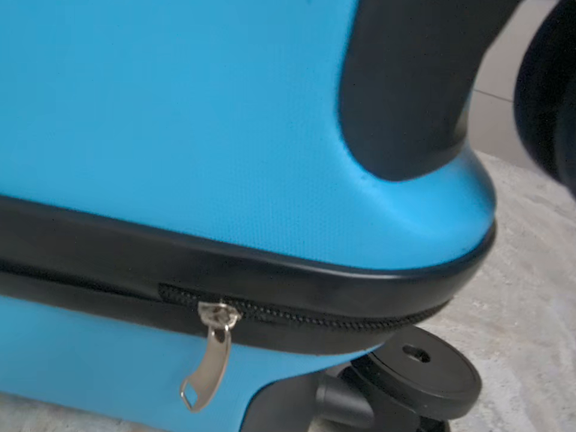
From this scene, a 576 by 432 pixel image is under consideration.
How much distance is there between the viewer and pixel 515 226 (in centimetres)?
41.9

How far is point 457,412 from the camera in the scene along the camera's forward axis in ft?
0.576

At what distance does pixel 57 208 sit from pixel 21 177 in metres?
0.010

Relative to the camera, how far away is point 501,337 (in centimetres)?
29.1

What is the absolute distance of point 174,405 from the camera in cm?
14.7

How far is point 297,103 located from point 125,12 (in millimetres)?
35

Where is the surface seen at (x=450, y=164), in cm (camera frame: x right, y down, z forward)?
(3.6, -1.0, 10.5)

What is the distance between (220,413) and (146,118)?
4.36 inches

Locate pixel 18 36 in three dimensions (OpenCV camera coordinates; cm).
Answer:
(-5.3, -3.3, 7.5)

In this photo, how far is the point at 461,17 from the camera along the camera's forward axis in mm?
78

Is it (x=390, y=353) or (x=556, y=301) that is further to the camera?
(x=556, y=301)

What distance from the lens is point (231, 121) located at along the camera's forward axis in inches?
3.26

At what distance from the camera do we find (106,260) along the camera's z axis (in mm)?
94

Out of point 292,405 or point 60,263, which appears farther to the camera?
point 292,405

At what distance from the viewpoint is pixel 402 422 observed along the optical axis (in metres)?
0.171

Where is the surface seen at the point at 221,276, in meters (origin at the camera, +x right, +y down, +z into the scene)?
(-0.017, 0.014, 0.097)

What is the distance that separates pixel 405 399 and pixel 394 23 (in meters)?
0.141

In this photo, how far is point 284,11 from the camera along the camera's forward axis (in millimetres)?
74

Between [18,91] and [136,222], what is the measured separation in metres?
0.035

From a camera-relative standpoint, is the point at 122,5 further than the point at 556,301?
No

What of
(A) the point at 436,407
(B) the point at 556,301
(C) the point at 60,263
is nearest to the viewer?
(C) the point at 60,263

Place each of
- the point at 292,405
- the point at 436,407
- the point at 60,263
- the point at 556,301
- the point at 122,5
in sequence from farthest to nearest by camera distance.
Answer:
the point at 556,301, the point at 436,407, the point at 292,405, the point at 60,263, the point at 122,5
